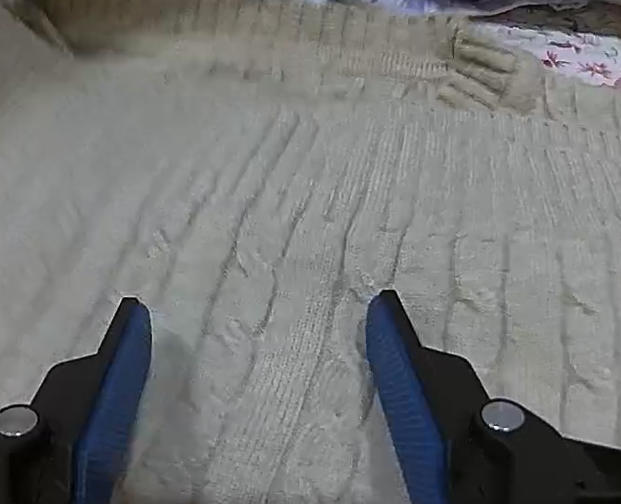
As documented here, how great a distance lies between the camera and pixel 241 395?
0.114 meters

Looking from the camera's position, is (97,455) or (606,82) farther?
(606,82)

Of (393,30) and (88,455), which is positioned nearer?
(88,455)

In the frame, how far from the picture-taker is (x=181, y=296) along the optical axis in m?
0.129

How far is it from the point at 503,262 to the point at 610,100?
9.0cm

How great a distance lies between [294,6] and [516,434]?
185 millimetres

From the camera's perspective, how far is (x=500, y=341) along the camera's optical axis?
0.396ft

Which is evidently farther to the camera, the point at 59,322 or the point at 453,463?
the point at 59,322

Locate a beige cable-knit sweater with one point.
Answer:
[354,267]

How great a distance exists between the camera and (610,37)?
0.203 metres

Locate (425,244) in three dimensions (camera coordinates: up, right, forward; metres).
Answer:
(0.002, 0.029, 0.141)

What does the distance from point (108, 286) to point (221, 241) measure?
30mm

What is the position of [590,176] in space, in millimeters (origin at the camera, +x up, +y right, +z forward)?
(20, 86, 158)

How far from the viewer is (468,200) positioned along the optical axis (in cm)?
15.2

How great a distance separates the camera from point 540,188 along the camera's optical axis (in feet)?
0.506

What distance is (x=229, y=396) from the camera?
113 mm

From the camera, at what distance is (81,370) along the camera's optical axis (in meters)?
0.089

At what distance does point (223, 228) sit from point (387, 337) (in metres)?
0.057
